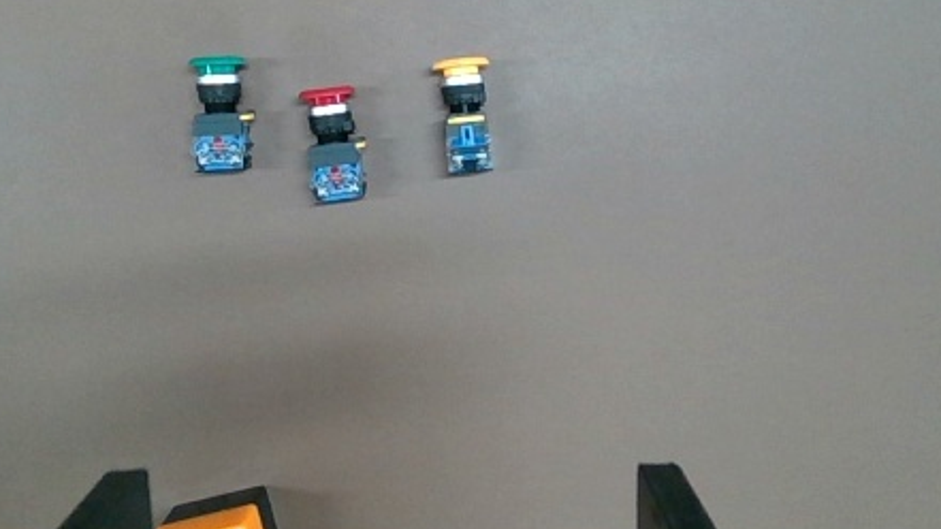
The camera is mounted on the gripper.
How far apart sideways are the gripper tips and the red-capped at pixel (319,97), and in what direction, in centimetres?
It comes to 7.3 cm to the left.

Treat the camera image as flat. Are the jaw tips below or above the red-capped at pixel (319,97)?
The jaw tips appear below the red-capped at pixel (319,97) in the camera image.

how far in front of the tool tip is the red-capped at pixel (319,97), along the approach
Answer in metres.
Approximately 0.407 m.

